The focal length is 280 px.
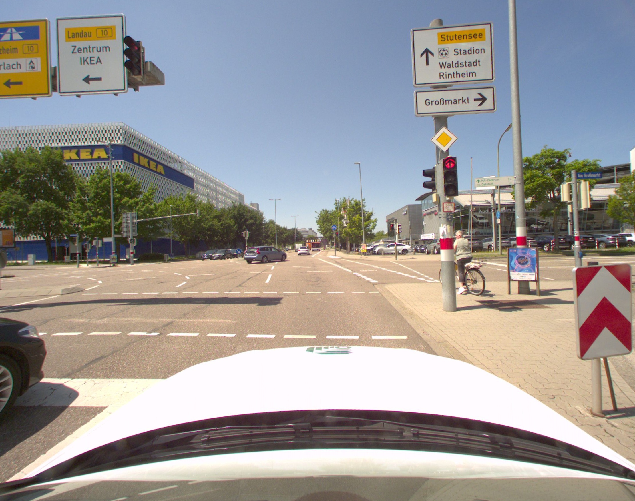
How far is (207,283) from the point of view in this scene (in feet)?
36.7

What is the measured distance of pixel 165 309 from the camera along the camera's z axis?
6689 millimetres

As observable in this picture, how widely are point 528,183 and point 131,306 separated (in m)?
24.0

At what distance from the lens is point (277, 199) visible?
51.1 metres

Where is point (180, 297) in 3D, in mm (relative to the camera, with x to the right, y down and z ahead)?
(-3913, 1338, 8149)

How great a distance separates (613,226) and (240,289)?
55496mm

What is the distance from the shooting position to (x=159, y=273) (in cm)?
1726

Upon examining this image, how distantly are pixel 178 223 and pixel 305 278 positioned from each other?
50.6m

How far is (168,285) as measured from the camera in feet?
36.5

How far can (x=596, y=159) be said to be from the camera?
1770 cm

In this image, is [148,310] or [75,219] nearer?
[148,310]

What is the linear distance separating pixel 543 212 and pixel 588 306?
20.2 metres

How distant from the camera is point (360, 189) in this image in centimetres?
2990

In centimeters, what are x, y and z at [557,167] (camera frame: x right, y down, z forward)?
(1744, -592, 1939)

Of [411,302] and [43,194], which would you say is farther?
[43,194]

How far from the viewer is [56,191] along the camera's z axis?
149 ft

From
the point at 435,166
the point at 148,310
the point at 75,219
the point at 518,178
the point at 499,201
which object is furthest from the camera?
the point at 75,219

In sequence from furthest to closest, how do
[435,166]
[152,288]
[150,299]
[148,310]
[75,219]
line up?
1. [75,219]
2. [152,288]
3. [150,299]
4. [148,310]
5. [435,166]

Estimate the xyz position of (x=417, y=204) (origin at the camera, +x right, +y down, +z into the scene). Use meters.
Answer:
(27.22, -12.23, 73.82)

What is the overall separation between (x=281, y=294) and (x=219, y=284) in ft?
12.5

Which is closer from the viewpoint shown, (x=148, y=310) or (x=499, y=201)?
(x=148, y=310)

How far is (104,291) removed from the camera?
9.99m

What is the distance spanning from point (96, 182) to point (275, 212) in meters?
28.7
